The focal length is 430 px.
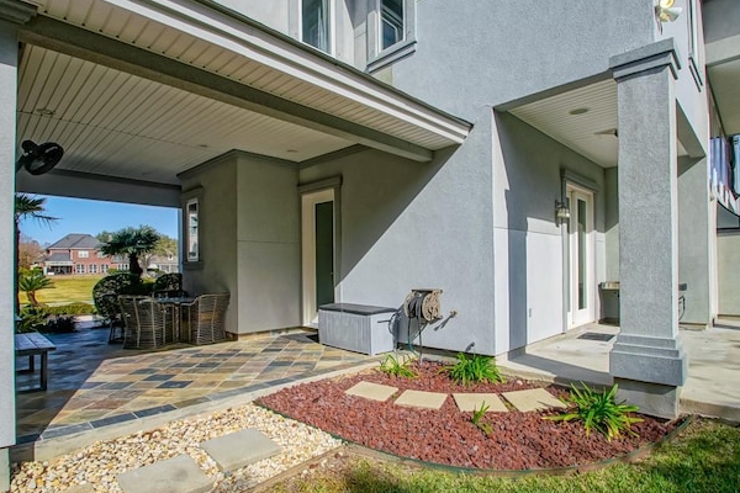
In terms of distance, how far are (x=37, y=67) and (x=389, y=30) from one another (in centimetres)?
504

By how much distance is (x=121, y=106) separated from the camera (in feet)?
17.5

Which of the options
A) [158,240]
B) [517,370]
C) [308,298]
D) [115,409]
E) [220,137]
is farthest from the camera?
[158,240]

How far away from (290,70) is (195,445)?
3.23m

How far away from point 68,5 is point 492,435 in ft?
14.3

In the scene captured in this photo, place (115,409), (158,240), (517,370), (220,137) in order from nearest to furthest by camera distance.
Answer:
(115,409)
(517,370)
(220,137)
(158,240)

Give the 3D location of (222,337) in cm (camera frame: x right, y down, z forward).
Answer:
(-259, 159, 752)

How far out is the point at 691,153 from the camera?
7.27 m

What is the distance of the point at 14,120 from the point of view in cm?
280

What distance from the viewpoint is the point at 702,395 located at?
3.92 meters

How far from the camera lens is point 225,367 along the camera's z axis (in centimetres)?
546

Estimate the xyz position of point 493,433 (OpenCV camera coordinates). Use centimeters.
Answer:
(103, 155, 350)

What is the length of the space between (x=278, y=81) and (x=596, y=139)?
568 cm

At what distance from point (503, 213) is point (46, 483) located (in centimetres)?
515

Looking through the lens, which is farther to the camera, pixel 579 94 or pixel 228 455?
pixel 579 94

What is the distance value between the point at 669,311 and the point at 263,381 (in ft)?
13.5

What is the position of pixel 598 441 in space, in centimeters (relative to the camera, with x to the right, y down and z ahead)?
(181, 154, 332)

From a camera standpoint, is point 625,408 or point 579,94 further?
point 579,94

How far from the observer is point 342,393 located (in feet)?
14.8

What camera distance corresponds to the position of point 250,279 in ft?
24.7

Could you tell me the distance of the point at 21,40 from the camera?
2920mm

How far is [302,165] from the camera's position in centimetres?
825

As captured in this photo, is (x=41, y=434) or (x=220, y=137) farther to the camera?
(x=220, y=137)
